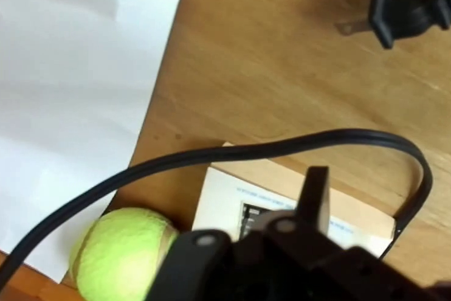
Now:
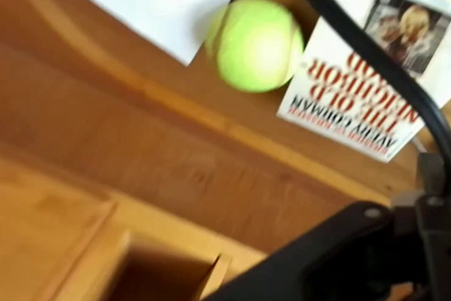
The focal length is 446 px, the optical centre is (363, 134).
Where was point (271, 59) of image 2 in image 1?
[137, 276]
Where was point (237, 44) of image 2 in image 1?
[95, 267]
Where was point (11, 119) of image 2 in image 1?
out of view
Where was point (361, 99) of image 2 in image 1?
hidden
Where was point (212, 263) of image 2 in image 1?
out of view
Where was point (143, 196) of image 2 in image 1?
out of view
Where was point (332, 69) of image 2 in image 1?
hidden
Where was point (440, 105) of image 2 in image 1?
out of view
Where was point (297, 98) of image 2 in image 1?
hidden
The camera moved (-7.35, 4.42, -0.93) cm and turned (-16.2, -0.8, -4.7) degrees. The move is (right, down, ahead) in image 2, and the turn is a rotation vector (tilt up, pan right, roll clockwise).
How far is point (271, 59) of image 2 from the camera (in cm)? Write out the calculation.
Match in image 1: (137, 276)
Lens distortion: small
With the camera's turn undone = (137, 276) rotated by (16.2, 0.8, 4.7) degrees = (149, 127)
Shift in x = 149 - 271 = -122 px
Pixels from centre = 149 - 363 = -214 px
Depth = (focal length * move right - pixels from centre * move ahead) / shift = (446 * (-7.35) - (-214) * (-0.93)) / (-122) = (-3278.1 - 199.02) / (-122) = -3477.12 / (-122) = 28.5 cm
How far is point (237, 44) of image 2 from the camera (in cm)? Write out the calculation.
Match in image 1: (95, 267)
Lens distortion: small
With the camera's turn undone = (95, 267) rotated by (16.2, 0.8, 4.7) degrees = (108, 116)
Shift in x = 108 - 237 = -129 px
Pixels from centre = 108 - 363 = -255 px
Depth = (focal length * move right - pixels from centre * move ahead) / shift = (446 * (-7.35) - (-255) * (-0.93)) / (-129) = (-3278.1 - 237.15) / (-129) = -3515.25 / (-129) = 27.2 cm
